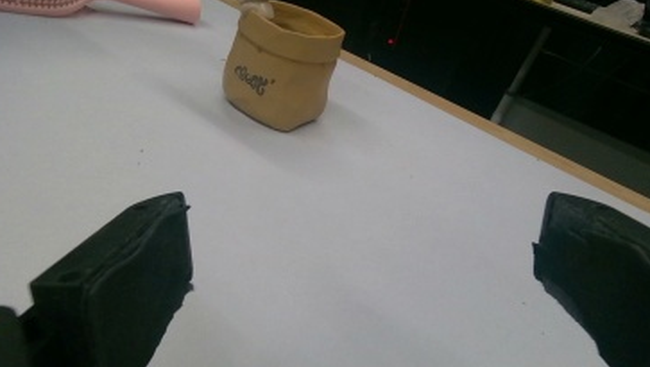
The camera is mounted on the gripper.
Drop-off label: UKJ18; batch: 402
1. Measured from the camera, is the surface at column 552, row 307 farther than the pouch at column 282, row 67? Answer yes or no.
No.
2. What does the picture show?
A robot gripper's two dark fingers are open over a white surface, with a tan bag-like container and part of a pink object farther back.
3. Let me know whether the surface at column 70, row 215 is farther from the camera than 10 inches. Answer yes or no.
No.
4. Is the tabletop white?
Yes, it's white.
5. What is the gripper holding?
The gripper isn't holding anything.
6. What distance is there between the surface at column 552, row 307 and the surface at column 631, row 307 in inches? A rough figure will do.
Roughly 7 inches.
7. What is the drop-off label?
UKJ18
